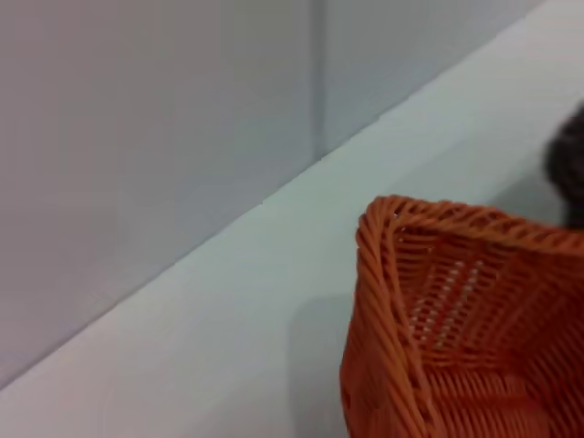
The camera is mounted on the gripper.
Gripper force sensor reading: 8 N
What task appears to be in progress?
Possibly approaching or handling a woven basket.
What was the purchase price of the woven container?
Cannot be determined from the photo.
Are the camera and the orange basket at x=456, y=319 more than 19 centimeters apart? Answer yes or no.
Yes.
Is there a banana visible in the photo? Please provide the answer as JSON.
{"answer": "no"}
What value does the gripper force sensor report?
The gripper force sensor reports 8 N.
